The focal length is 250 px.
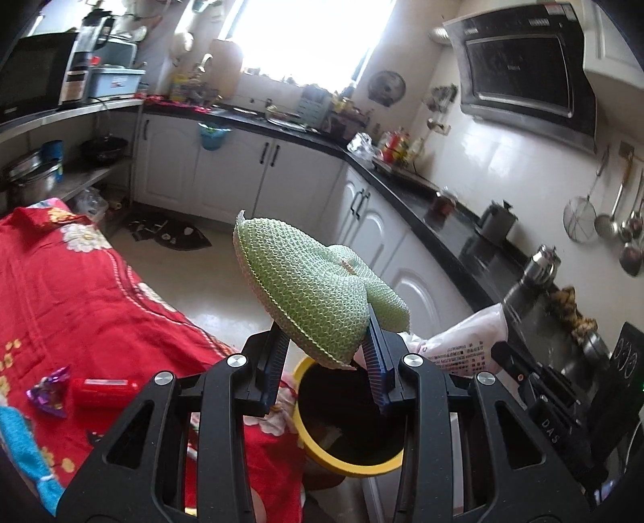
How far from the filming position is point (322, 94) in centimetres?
156.0

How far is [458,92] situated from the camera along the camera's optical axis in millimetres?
1220

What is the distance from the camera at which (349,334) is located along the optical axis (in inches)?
3.68

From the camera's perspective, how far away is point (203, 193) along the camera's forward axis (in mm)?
1335

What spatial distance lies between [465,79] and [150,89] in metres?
1.96

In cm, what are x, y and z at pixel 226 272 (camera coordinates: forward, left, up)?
(126.4, 51.1, -9.1)

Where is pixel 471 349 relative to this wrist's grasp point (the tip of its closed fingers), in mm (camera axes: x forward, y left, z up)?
(42, -128, -45)

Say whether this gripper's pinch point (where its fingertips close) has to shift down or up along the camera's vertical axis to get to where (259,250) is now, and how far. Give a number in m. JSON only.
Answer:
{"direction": "up", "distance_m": 0.037}

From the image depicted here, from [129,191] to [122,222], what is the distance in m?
0.21

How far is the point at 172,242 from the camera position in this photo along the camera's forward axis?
4.109ft

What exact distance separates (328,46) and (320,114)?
2.028ft

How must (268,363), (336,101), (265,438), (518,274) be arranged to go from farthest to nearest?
(336,101) → (518,274) → (265,438) → (268,363)

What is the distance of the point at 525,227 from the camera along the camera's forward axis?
75.5cm

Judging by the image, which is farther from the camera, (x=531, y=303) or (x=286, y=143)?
(x=286, y=143)

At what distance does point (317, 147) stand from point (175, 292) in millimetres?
1058

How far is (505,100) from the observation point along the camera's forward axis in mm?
751

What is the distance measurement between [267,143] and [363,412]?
1.29 metres

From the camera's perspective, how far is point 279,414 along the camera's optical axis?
10.22 inches

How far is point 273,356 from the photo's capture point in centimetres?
8.6

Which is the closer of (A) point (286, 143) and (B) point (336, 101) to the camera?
(A) point (286, 143)

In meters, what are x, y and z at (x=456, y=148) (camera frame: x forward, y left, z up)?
(1.242, -0.814, 0.654)

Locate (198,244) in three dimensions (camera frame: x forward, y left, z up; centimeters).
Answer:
(134.5, 73.5, 6.7)

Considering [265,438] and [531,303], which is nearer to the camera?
[265,438]

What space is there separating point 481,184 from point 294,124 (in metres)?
1.18

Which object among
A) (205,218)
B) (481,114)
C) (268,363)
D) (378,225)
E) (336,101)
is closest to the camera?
(268,363)

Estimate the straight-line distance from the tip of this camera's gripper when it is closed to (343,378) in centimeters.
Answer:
44.0

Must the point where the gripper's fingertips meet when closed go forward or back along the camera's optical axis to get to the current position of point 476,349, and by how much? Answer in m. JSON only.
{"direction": "forward", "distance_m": 0.039}
